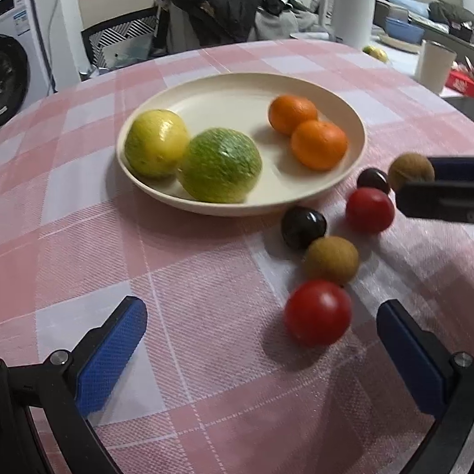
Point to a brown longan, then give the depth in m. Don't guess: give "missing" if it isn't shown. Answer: (331,260), 0.150 m
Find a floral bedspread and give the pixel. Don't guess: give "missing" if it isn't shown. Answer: missing
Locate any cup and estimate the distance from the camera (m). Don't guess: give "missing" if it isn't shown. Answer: (436,66), 0.573 m
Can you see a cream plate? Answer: yes
